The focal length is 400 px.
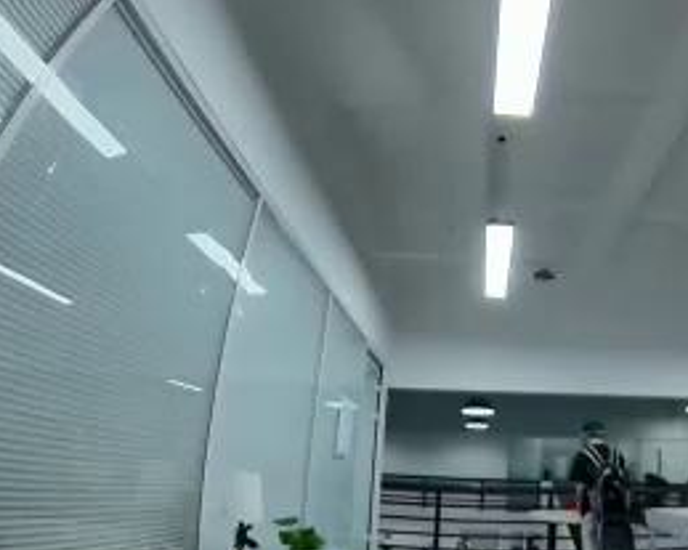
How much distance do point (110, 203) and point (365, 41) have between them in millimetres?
1957

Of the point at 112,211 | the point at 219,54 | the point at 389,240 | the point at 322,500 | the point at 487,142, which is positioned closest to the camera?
the point at 112,211

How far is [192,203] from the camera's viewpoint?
1.595 m

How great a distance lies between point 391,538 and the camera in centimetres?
411.5

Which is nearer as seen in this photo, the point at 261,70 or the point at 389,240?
the point at 261,70

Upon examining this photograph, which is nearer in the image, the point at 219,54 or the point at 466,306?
the point at 219,54

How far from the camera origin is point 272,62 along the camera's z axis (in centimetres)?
216.5

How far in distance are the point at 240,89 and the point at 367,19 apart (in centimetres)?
102.1

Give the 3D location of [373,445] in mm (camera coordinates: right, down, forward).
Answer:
(269, 1841, 4116)

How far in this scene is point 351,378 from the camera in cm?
343.3

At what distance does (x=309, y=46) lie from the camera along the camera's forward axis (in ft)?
8.493

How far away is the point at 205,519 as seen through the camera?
1454 millimetres

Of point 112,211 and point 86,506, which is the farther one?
point 112,211

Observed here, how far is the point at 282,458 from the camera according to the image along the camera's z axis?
7.083 ft

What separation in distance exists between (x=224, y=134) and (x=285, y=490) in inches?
72.87

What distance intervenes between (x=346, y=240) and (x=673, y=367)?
13.324 feet

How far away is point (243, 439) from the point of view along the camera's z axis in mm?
1807

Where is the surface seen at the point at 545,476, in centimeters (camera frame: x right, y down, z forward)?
(239.5, 240.4, 398.5)

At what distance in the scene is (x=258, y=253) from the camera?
6.786ft

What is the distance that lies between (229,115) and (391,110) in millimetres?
1483

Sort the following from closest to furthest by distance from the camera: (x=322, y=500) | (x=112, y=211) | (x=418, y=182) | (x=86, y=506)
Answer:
1. (x=86, y=506)
2. (x=112, y=211)
3. (x=322, y=500)
4. (x=418, y=182)

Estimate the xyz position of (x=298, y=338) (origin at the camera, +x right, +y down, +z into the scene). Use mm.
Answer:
(-281, 380, 2471)

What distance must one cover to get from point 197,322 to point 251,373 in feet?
1.500
